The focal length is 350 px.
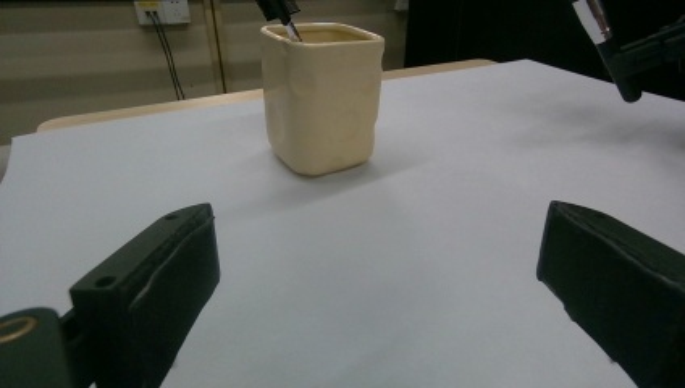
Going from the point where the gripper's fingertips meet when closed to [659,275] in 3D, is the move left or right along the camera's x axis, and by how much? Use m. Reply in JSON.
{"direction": "right", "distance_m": 0.040}

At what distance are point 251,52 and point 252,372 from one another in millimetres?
1520

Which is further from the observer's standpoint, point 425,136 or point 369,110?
point 425,136

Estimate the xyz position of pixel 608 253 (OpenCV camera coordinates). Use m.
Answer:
(0.049, 0.011, 0.065)

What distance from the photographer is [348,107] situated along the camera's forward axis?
27.5 cm

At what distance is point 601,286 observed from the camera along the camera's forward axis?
0.067m

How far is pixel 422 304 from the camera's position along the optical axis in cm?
19.9

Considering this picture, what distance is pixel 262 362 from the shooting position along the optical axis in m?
0.167

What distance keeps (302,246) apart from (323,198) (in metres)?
0.057

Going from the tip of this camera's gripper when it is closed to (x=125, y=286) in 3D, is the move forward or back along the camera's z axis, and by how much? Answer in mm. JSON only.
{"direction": "back", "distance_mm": 54}

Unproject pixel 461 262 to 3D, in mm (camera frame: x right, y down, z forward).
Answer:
(77, 44, 228)

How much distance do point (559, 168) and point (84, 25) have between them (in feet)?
4.543

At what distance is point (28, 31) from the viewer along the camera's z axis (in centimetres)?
103.8

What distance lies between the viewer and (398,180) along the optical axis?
1.006ft

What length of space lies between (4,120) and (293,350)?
4.688 feet

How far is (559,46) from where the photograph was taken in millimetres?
1097

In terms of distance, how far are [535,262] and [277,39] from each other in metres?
0.235

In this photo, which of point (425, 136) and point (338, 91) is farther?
point (425, 136)

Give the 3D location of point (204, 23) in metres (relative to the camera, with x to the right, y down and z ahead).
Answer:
(-0.523, -0.643, 1.311)

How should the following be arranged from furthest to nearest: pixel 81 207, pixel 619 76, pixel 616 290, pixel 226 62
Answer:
1. pixel 226 62
2. pixel 619 76
3. pixel 81 207
4. pixel 616 290

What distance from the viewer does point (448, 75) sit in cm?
58.1

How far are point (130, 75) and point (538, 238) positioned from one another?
141.8cm

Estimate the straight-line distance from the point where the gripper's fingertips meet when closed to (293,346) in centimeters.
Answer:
9.8

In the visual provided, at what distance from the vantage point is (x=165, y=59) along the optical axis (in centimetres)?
128.6

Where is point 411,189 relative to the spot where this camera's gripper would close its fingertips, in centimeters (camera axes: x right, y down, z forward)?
(4.7, -1.1, 18.1)

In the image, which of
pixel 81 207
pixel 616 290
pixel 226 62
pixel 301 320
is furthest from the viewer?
pixel 226 62
